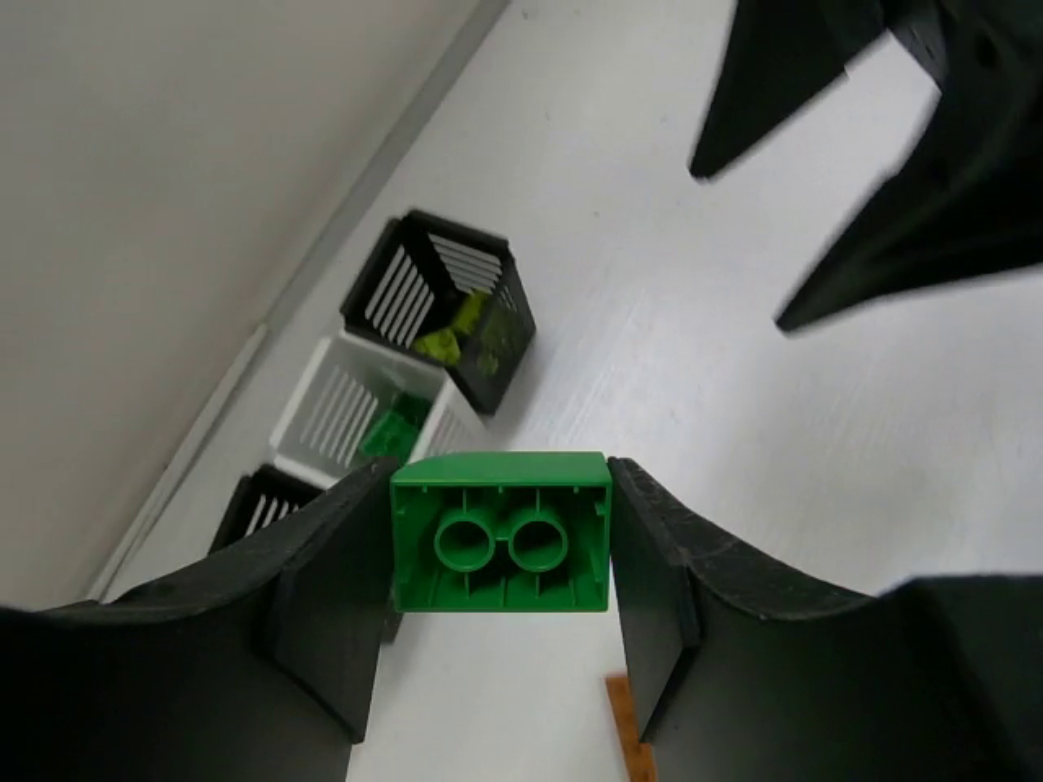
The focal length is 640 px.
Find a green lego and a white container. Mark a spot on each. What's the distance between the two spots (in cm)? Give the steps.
Green lego: pixel (497, 530), depth ~ 13.1 cm
White container: pixel (352, 382), depth ~ 39.8 cm
Gap in the image plane ~ 10.9 cm
Depth gap = 39.8 - 13.1 = 26.7 cm
Distance = sqrt(gap in the image plane**2 + depth gap**2) = sqrt(10.9**2 + 26.7**2) = 28.8 cm
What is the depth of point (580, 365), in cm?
44.9
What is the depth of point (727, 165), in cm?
24.9
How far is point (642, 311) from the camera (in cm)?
45.4
